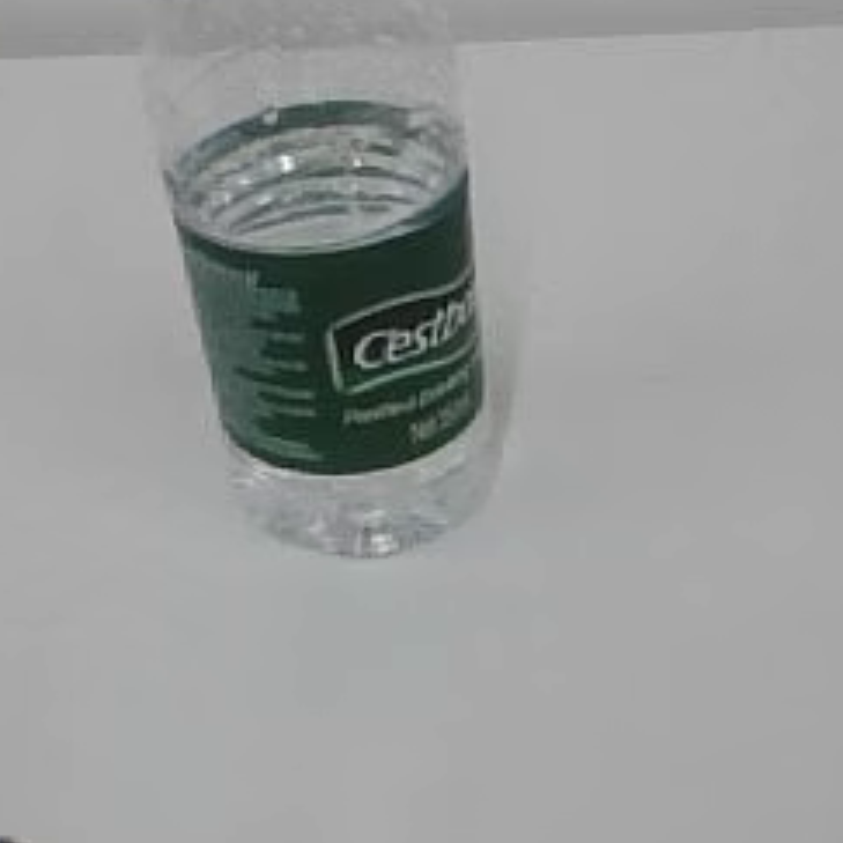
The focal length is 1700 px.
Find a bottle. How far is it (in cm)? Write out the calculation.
Location: (296, 74)
Edges: (169, 181), (462, 144)
Span in the image = √((462 − 169)² + (181 − 144)²) = 295 px
Physical span ≈ 5.6 cm
Depth = focal length × physical span / span in the image = 1700 × 5.6 / 295 = 32.3 cm
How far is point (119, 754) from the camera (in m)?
0.339
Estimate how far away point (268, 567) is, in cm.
37.7
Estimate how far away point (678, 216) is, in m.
0.469
